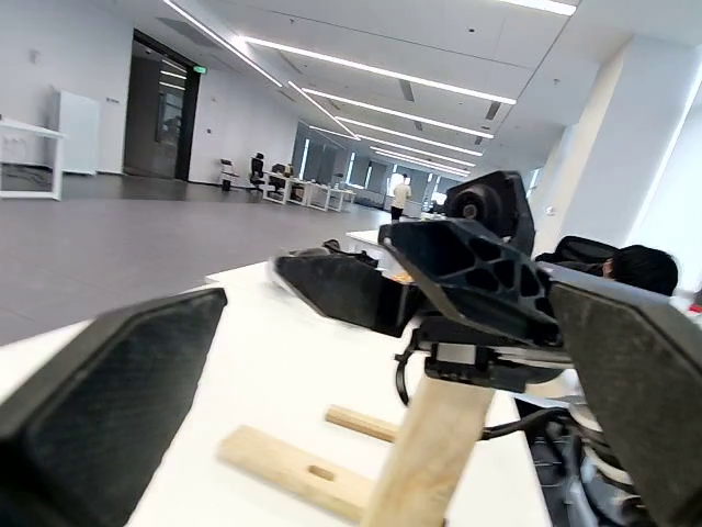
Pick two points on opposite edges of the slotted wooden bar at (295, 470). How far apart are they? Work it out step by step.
Real size ≈ 4.1 cm
Opposite edges: (286, 491), (304, 451)
Apparent size = √((304 − 286)² + (491 − 451)²) = 44 px
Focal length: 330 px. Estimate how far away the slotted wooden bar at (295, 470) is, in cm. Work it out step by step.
Depth = focal length × real size ÷ apparent size = 330 × 4.1 ÷ 44 = 30.7 cm
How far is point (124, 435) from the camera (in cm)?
6.9
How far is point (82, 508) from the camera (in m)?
0.063
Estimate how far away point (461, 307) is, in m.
0.097
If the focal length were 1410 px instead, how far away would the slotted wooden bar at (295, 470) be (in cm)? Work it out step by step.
Depth = focal length × real size ÷ apparent size = 1410 × 4.1 ÷ 44 = 131.4 cm
